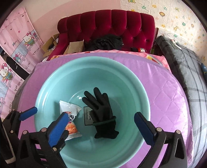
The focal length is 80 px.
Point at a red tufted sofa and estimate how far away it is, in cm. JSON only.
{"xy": [110, 25], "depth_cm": 69.1}
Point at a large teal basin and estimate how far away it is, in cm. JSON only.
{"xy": [141, 92], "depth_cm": 14.0}
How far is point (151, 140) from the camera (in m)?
0.057
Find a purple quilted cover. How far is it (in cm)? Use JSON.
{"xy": [168, 92], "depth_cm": 20.8}
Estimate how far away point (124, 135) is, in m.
0.154
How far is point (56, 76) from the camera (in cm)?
19.6
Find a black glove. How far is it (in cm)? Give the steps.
Pixel: (102, 112)
Edges: (91, 117), (112, 110)
Span in the image = √((112 - 91)² + (117 - 110)²) = 22 px
Real span ≈ 5.5 cm
Distance from the camera = focal length × real span / span in the image = 80 × 5.5 / 22 = 20.0 cm
